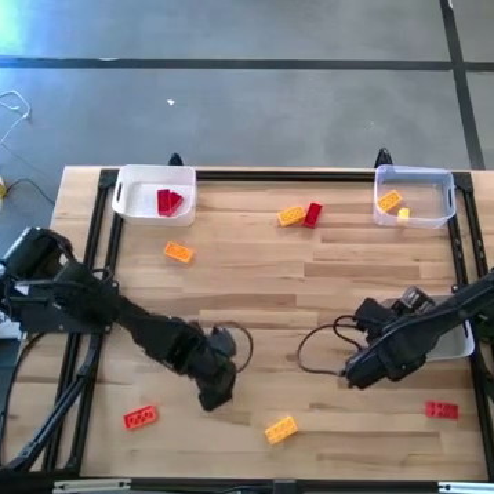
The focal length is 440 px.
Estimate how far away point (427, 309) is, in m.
0.809
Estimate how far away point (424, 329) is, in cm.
64.6
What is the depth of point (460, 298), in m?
0.643
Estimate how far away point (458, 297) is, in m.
0.644
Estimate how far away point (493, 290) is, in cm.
63.0
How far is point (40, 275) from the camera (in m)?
0.686
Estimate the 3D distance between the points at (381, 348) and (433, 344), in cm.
9.2
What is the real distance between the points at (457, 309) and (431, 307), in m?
0.170
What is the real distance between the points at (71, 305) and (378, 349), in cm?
60.4
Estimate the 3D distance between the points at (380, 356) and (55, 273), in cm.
55.8
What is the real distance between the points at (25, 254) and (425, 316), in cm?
60.7
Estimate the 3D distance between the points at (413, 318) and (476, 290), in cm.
9.8
